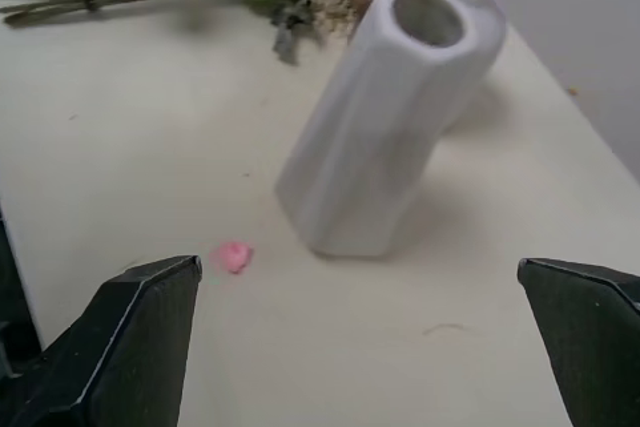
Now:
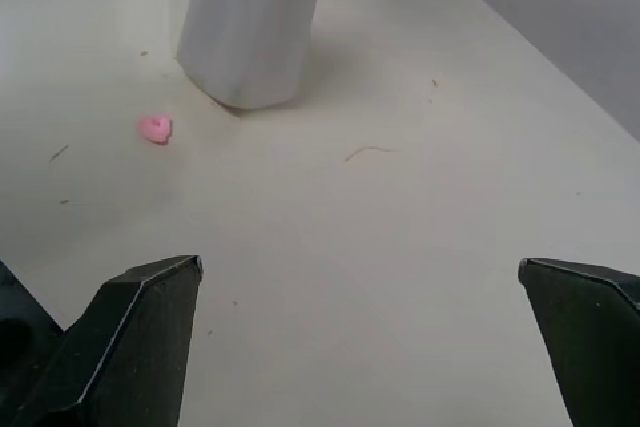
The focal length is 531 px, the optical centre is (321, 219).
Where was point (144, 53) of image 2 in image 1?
[248, 175]
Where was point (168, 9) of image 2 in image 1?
[285, 135]
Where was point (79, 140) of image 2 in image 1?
[158, 252]
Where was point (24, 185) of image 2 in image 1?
[94, 287]
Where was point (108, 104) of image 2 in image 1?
[197, 221]
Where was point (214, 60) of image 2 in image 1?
[307, 204]
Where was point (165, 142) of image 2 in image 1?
[238, 272]
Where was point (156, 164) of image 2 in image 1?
[223, 293]
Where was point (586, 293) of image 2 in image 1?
on the gripper
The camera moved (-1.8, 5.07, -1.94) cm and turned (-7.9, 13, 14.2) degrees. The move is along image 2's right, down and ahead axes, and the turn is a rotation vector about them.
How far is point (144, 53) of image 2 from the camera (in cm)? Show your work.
Match in image 1: (248, 175)
Lens distortion: small
Corrected for the turn = (248, 175) rotated by (7.9, -13, -14.2) degrees = (98, 132)
Parallax in y = 132 − 53 = 79 px
Pixels from centre = 132 − 219 = -87 px
Depth = (focal length × move down − pixels from centre × move ahead) / parallax = (531 × 5.07 − (-87) × (-1.94)) / 79 = (2692.17 − 168.78) / 79 = 2523.39 / 79 = 31.9 cm
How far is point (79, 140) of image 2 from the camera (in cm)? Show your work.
Match in image 1: (158, 252)
Lens distortion: small
Corrected for the turn = (158, 252) rotated by (7.9, -13, -14.2) degrees = (22, 237)
Parallax in y = 237 − 140 = 97 px
Pixels from centre = 237 − 219 = 18 px
Depth = (focal length × move down − pixels from centre × move ahead) / parallax = (531 × 5.07 − 18 × (-1.94)) / 97 = (2692.17 − (-34.92)) / 97 = 2727.09 / 97 = 28.1 cm
